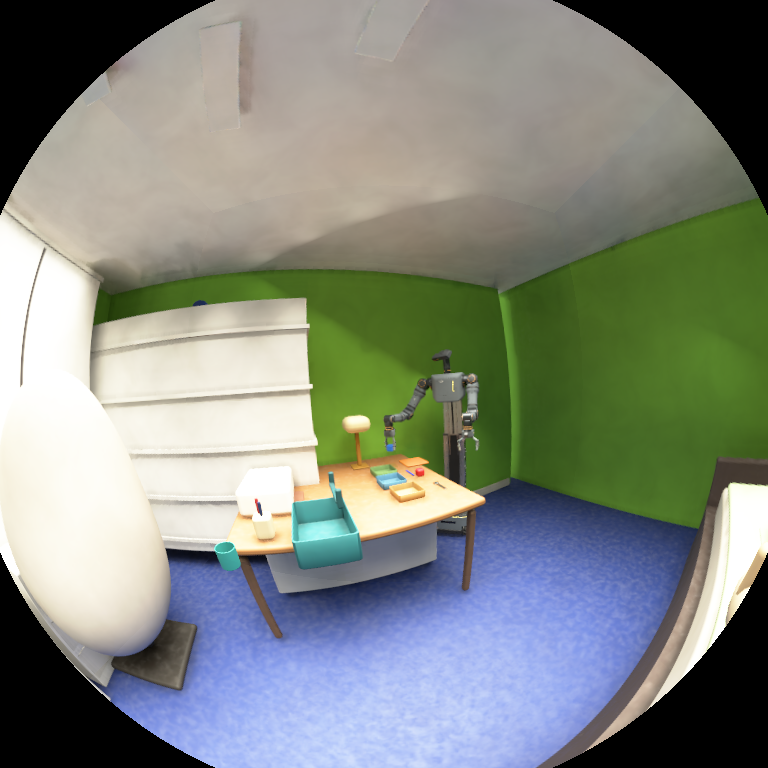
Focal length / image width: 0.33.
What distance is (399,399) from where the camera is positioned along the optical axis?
243.7cm

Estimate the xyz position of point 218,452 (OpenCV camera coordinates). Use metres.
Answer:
(-1.173, 0.485, 1.481)

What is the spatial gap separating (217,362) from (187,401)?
36.8 centimetres

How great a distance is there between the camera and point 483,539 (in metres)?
1.83

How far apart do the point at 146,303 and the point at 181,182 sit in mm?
1553

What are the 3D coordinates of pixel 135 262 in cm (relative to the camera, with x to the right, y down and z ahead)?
(-206.5, -101.0, 118.6)

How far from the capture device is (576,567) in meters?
1.10

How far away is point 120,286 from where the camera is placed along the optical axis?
137.7cm

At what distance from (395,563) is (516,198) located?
2649 mm

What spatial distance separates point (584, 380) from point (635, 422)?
0.73 metres

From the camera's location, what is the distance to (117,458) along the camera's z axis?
622 mm

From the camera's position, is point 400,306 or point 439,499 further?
point 400,306

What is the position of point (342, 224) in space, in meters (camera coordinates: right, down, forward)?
(-0.297, -1.140, 1.543)

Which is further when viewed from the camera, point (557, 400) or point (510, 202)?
point (557, 400)

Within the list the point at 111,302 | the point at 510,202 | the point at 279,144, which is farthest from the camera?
the point at 111,302

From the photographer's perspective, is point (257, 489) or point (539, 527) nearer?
point (257, 489)

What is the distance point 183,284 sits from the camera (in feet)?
5.77

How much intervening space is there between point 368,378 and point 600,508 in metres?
2.79

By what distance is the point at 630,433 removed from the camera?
5.010 ft

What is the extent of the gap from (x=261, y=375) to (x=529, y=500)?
116.38 inches

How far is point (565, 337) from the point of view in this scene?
7.348 feet

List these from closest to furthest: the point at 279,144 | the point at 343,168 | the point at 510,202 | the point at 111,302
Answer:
the point at 279,144 → the point at 343,168 → the point at 510,202 → the point at 111,302

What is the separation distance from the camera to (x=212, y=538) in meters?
1.40
